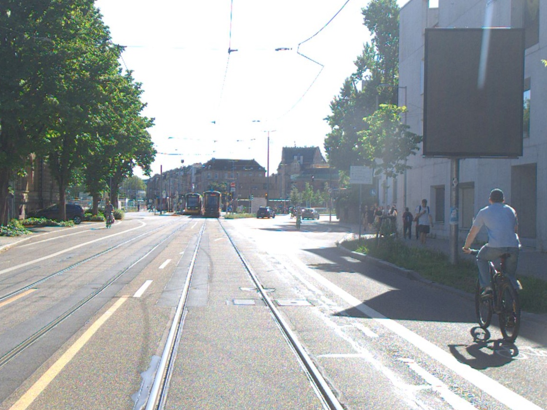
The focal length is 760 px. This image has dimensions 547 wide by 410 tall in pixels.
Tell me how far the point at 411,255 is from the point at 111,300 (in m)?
11.4

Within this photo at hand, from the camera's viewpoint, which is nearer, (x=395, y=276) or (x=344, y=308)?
(x=344, y=308)

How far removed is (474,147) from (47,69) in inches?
859

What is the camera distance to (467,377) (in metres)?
7.27

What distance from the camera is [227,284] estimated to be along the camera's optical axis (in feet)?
51.6

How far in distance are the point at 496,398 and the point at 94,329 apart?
16.9 feet

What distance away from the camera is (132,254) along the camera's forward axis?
24.4 m

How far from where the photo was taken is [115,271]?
59.1ft

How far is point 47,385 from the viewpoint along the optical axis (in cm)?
652

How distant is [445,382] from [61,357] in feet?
12.5

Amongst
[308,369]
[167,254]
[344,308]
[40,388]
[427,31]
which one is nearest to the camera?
[40,388]

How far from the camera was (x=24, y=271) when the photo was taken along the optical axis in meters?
18.5

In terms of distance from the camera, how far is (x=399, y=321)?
36.4ft

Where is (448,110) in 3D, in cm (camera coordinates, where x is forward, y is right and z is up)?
(1947, 441, 227)

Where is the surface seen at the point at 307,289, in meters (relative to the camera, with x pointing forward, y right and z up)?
(14.93, 0.65, -1.58)

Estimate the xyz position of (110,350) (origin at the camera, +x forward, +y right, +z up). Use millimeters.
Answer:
(8175, -1757, -1495)

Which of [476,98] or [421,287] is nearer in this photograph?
[421,287]

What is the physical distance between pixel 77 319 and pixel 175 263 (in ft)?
33.2

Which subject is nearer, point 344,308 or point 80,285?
point 344,308

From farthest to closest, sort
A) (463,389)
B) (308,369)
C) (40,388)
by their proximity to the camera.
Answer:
(308,369) → (463,389) → (40,388)

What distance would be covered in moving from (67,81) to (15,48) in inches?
168

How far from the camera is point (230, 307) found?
39.3 ft

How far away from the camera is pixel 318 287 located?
15642 millimetres
